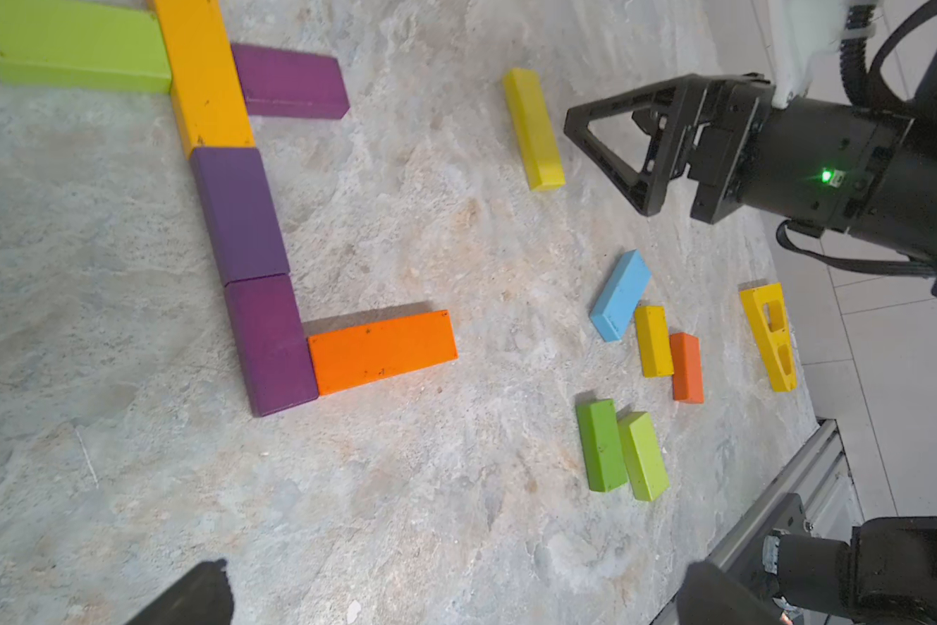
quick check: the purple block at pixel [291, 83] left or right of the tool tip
left
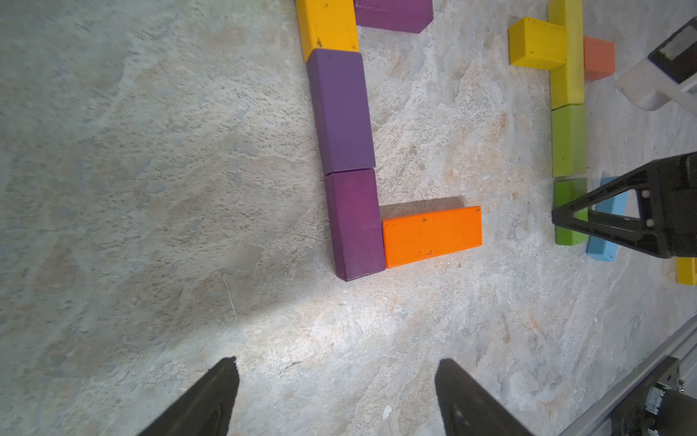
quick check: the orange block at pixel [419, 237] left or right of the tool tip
right
